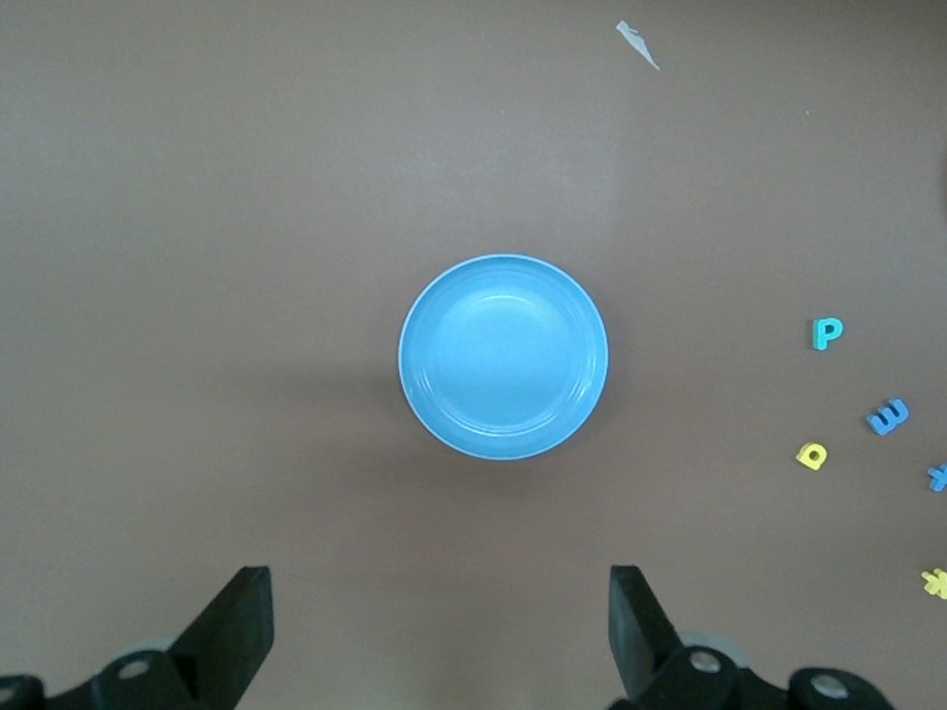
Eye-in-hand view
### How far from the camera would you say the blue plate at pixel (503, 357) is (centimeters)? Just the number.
55.9

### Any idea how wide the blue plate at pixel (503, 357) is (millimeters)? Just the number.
199

